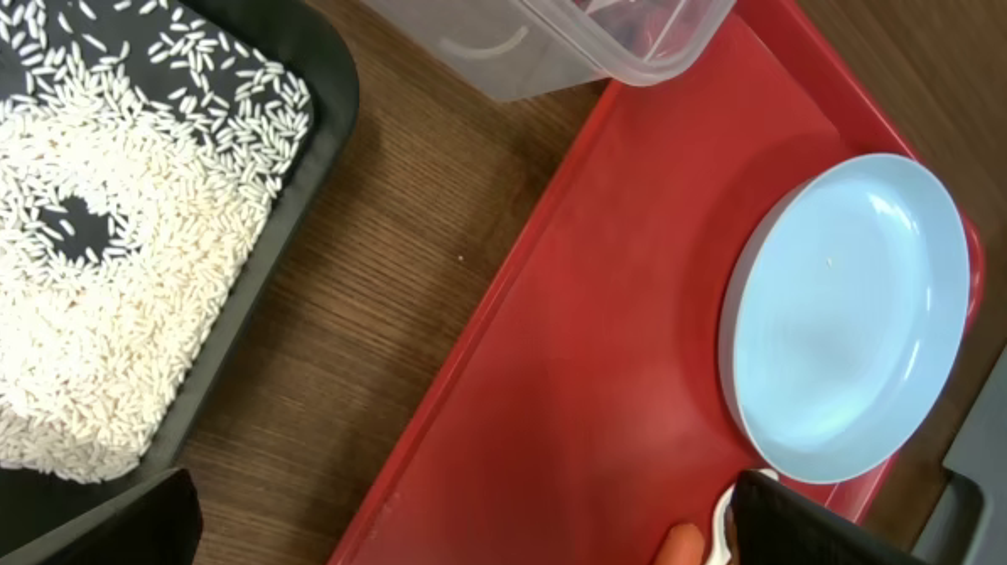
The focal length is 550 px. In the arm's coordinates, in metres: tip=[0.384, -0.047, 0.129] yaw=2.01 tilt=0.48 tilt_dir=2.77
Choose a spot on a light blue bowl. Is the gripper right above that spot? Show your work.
Light blue bowl: pixel (847, 295)
Spot straight below the gripper: (345, 342)
Offset right in the image ≈ 0.291 m
Offset up in the image ≈ 0.010 m
Image right, in the arm's axes = (cos(yaw), sin(yaw)) = (cos(2.01), sin(2.01)) = (-0.425, 0.905)
Image up, in the arm's axes = (-sin(yaw), cos(yaw)) = (-0.905, -0.425)
Move = offset right × image right + offset up × image up = 0.291 × (-0.425, 0.905) + 0.010 × (-0.905, -0.425) = (-0.133, 0.259) m
New position = tip + move = (0.384, -0.047) + (-0.133, 0.259) = (0.251, 0.212) m
Length of the move = √((-0.133)² + 0.259²) = 0.291 m
Lined up (within 0.02 m)? 0.291 ≥ 0.02, so no
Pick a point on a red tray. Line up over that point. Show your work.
Red tray: pixel (574, 447)
Spot straight below the gripper: (345, 342)
Offset right in the image ≈ 0.110 m
Offset up in the image ≈ -0.059 m
Image right, in the arm's axes = (cos(yaw), sin(yaw)) = (cos(2.01), sin(2.01)) = (-0.425, 0.905)
Image up, in the arm's axes = (-sin(yaw), cos(yaw)) = (-0.905, -0.425)
Move = offset right × image right + offset up × image up = 0.110 × (-0.425, 0.905) + (-0.059) × (-0.905, -0.425) = (0.007, 0.125) m
New position = tip + move = (0.384, -0.047) + (0.007, 0.125) = (0.391, 0.078) m
Length of the move = √(0.007² + 0.125²) = 0.125 m
Lined up before the move (within 0.02 m)? 0.125 ≥ 0.02, so no
